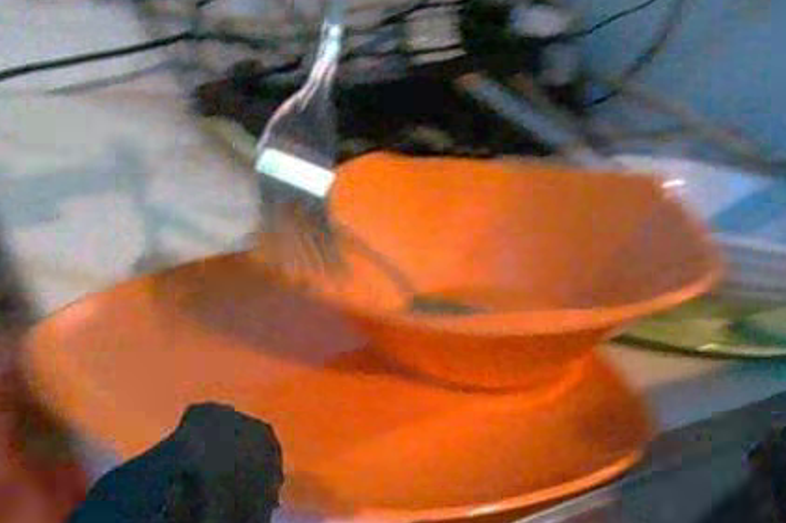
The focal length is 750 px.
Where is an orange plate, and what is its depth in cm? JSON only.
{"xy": [384, 445], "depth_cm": 26.7}
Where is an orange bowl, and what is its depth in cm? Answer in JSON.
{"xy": [487, 278], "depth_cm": 36.4}
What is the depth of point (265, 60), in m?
0.684
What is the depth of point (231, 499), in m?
0.086
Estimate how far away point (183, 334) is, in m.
0.308
